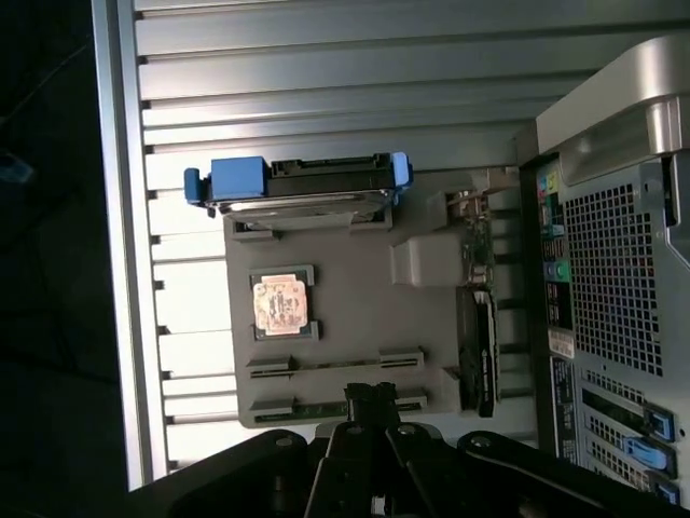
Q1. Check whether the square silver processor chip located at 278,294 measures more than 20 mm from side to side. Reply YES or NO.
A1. YES

